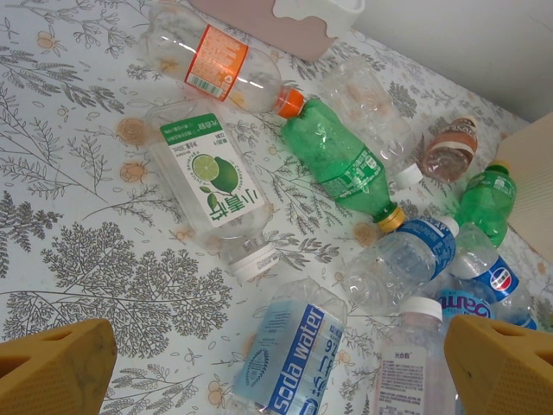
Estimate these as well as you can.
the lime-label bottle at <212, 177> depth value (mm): 277
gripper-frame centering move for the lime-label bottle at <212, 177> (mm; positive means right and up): -53, -25
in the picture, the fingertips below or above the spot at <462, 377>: above
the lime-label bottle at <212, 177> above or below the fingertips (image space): above
